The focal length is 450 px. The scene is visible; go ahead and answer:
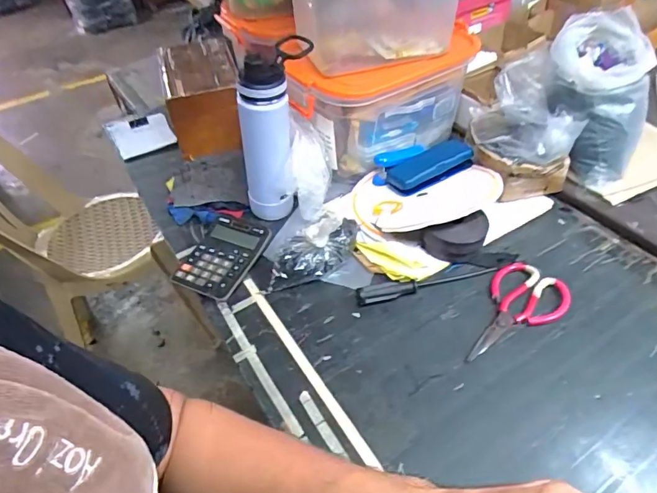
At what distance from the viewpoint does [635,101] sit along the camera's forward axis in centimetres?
71.9

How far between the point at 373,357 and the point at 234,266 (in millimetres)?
259

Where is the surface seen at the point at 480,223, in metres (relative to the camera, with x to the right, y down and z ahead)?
(0.224, -0.034, 0.669)

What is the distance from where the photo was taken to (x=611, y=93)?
0.71 meters

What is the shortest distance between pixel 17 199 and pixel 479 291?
2.38m

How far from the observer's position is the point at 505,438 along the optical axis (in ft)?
1.68

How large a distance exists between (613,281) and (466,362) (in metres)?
0.28

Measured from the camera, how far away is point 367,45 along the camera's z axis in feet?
2.55

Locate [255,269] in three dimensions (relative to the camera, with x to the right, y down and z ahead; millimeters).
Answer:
(-113, 36, 701)

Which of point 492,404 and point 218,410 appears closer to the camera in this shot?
point 218,410

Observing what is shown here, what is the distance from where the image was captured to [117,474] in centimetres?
24.6

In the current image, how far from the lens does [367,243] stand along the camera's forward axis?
0.71m

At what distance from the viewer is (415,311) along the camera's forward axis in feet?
2.09

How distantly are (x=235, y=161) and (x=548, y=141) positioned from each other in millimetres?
561

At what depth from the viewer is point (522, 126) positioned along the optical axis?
0.77 metres

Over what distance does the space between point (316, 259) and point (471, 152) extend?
347 millimetres

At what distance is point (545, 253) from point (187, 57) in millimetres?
790

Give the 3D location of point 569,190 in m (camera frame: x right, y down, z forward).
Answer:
(0.416, -0.097, 0.783)

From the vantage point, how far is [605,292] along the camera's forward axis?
2.131 feet

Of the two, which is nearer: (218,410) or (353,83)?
(218,410)

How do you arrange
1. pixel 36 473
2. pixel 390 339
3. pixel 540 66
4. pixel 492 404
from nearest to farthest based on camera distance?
pixel 36 473 < pixel 492 404 < pixel 390 339 < pixel 540 66

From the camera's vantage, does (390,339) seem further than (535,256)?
No

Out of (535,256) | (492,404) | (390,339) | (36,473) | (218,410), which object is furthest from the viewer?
(535,256)
